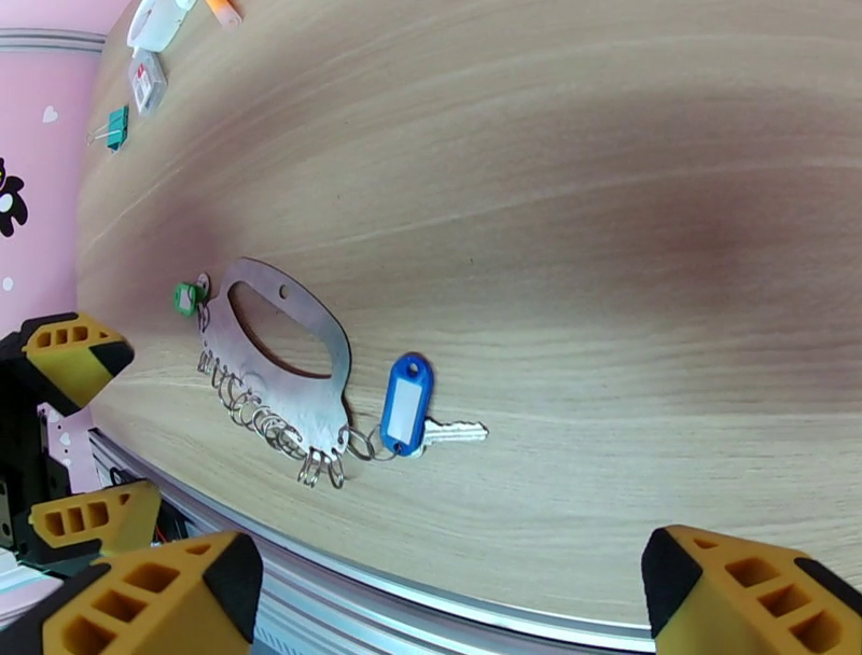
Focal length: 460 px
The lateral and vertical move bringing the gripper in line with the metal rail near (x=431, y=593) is 1 centimeter to the left and 14 centimeters down.
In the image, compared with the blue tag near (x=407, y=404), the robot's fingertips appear lower.
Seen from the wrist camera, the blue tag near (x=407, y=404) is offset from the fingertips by 2 centimeters to the left.
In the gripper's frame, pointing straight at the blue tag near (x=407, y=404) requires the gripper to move down.
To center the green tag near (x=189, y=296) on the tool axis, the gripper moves 19 centimeters to the left and 2 centimeters down.
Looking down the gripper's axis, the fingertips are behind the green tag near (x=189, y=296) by 22 centimeters.
